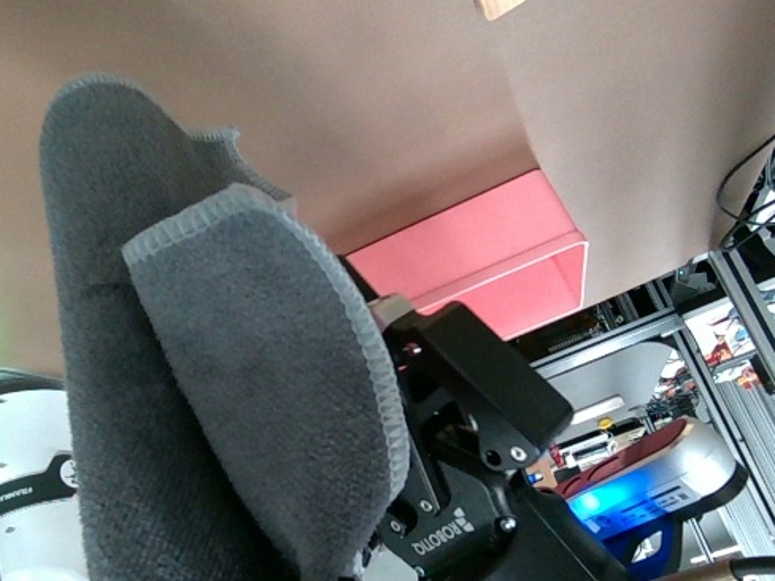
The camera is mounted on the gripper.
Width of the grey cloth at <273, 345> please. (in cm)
5.5
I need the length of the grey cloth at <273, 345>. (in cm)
9.6
